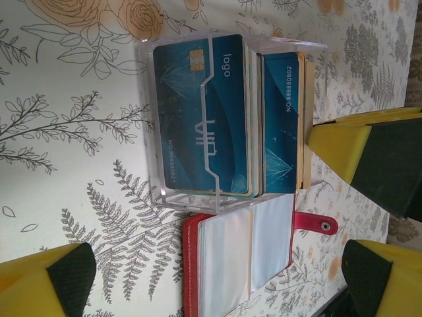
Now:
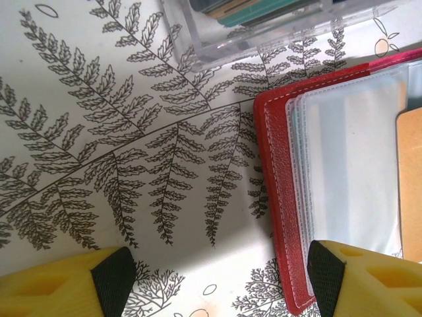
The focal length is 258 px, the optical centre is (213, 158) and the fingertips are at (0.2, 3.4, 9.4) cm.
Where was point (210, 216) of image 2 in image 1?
[152, 282]
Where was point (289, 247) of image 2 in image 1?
[191, 299]
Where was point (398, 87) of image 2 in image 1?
[249, 214]
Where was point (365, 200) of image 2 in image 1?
[231, 271]
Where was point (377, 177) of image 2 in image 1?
[238, 258]
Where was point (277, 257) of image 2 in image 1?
[184, 305]
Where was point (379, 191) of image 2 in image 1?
[239, 264]
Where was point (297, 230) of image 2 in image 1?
[196, 289]
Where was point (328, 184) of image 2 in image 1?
[213, 263]
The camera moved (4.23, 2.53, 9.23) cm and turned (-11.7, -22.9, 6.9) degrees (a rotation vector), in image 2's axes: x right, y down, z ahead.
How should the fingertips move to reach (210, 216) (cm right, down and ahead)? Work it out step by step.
In image 1: (152, 282)
Lens distortion: small
With the camera's turn undone = (152, 282) rotated by (11.7, 22.9, -6.9) degrees = (269, 221)
Parallax in x = 269 − 210 = 59 px
Pixels from centre = 269 − 213 = 56 px
Depth = (focal length × move right − pixels from centre × move ahead) / parallax = (258 × 4.23 − 56 × 9.23) / 59 = (1091.34 − 516.88) / 59 = 574.46 / 59 = 9.7 cm
Right of the camera = (x − centre x) × depth / focal length = (210 − 213) × 9.7 / 258 = -0.1 cm
Down from the camera = (y − centre y) × depth / focal length = (216 − 158) × 9.7 / 258 = 2.2 cm
Offset = (right, down, depth) − fingertips = (-0.1, 2.2, 9.7) − (0.2, 3.4, 9.4) = (-0.3, -1.2, 0.3) cm
Would closing now pinch that exact spot? maybe
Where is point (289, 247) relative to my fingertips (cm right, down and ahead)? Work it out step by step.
In image 1: (191, 299)
Lens distortion: small
With the camera's turn undone = (191, 299) rotated by (11.7, 22.9, -6.9) degrees = (308, 238)
Parallax in x = 308 − 289 = 19 px
Pixels from centre = 308 − 213 = 95 px
Depth = (focal length × move right − pixels from centre × move ahead) / parallax = (258 × 4.23 − 95 × 9.23) / 19 = (1091.34 − 876.85) / 19 = 214.49 / 19 = 11.3 cm
Right of the camera = (x − centre x) × depth / focal length = (289 − 213) × 11.3 / 258 = 3.3 cm
Down from the camera = (y − centre y) × depth / focal length = (247 − 158) × 11.3 / 258 = 3.9 cm
Offset = (right, down, depth) − fingertips = (3.3, 3.9, 11.3) − (0.2, 3.4, 9.4) = (3.1, 0.5, 1.9) cm
Would closing now pinch that exact spot? maybe
